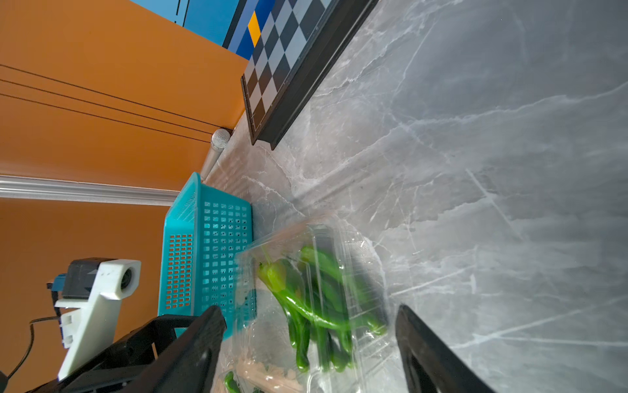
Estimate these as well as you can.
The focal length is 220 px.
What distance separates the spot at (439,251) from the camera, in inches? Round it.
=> 6 in.
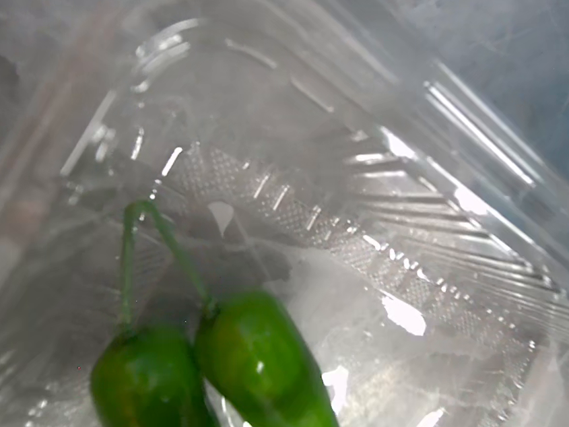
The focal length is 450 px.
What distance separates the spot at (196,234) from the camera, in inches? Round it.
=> 5 in.
